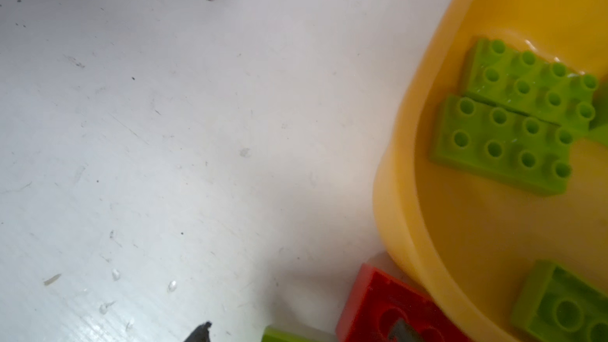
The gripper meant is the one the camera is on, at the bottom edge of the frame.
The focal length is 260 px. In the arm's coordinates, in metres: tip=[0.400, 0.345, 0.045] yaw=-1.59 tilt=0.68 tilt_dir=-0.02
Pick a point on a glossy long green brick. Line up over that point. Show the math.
Glossy long green brick: at (491, 141)
Where the gripper would land: (302, 315)
Error right in the picture ≈ 0.090 m
Error up in the picture ≈ 0.074 m
Picture right, in the arm's axes = (cos(yaw), sin(yaw)) = (cos(-1.59), sin(-1.59)) = (-0.019, -1.000)
Picture up, in the arm's axes = (-sin(yaw), cos(yaw)) = (1.000, -0.019)
Move = error right * picture right + error up * picture up = 0.090 * (-0.019, -1.000) + 0.074 * (1.000, -0.019) = (0.072, -0.091) m
Target = tip + move = (0.400, 0.345) + (0.072, -0.091) = (0.472, 0.254) m
Length of the move = sqrt(0.072^2 + (-0.091)^2) = 0.116 m
Lined up before the move (within 0.02 m)? 0.116 >= 0.02, so no
